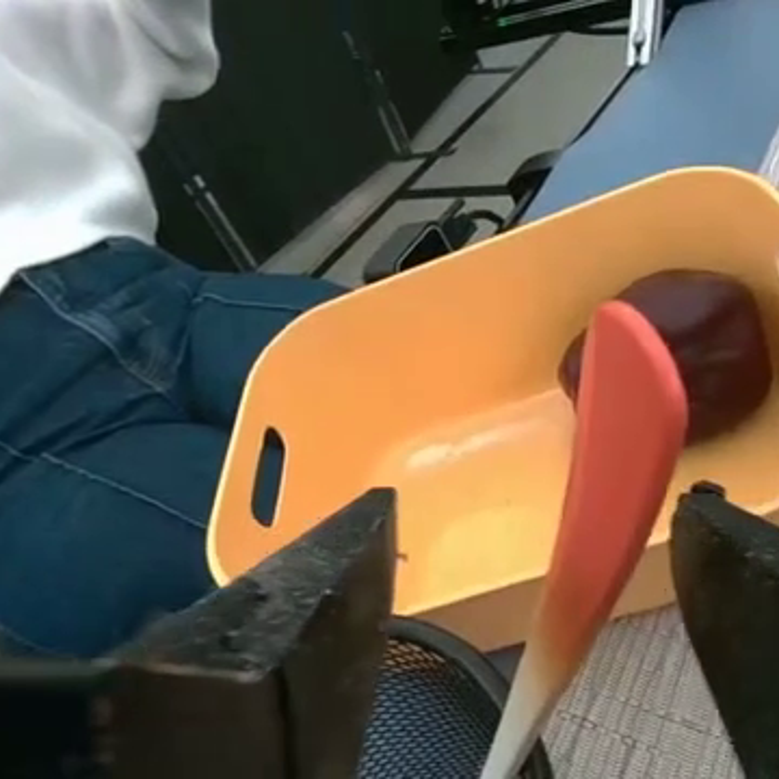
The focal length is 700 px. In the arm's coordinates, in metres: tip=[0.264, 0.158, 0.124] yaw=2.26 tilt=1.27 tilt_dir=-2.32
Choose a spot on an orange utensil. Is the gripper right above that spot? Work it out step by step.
Orange utensil: at (611, 487)
Where the gripper would land: below the picture
Error right in the picture ≈ 0.016 m
Error up in the picture ≈ -0.021 m, after correcting for the viewing angle (in raw pixels, the point is above the landing spot)
Picture right, in the arm's axes = (cos(yaw), sin(yaw)) = (cos(2.26), sin(2.26)) = (-0.636, 0.772)
Picture up, in the arm's axes = (-sin(yaw), cos(yaw)) = (-0.772, -0.636)
Move = error right * picture right + error up * picture up = 0.016 * (-0.636, 0.772) + (-0.021) * (-0.772, -0.636) = (0.006, 0.026) m
Goal = tip + move = (0.264, 0.158) + (0.006, 0.026) = (0.270, 0.184) m
Length of the move = sqrt(0.006^2 + 0.026^2) = 0.027 m
Lined up (within 0.02 m)? 0.027 >= 0.02, so no
